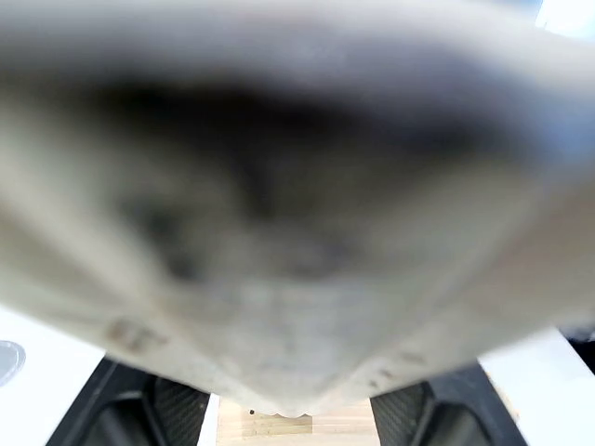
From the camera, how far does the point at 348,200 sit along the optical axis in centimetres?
3.7

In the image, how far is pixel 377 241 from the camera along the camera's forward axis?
0.04 m

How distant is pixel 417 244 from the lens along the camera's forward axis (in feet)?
0.13

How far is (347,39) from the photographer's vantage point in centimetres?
3.3

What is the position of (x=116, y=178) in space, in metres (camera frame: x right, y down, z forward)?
(-0.021, -0.008, 0.034)

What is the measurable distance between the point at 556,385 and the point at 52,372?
480 millimetres

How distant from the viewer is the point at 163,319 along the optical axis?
0.04 meters

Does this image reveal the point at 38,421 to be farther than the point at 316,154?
Yes

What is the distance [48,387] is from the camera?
0.694ft

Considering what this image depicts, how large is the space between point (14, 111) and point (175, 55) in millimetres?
19

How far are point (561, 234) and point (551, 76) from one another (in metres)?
0.02

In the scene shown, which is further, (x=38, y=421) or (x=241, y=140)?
(x=38, y=421)

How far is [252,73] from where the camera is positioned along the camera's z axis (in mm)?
31

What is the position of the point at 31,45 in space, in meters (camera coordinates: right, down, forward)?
(-0.029, -0.022, 0.030)

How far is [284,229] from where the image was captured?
3.8 centimetres

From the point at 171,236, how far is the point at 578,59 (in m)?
0.08

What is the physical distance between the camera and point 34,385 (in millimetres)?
211

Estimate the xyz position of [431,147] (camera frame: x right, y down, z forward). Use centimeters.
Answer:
(1.6, -1.2, 3.4)
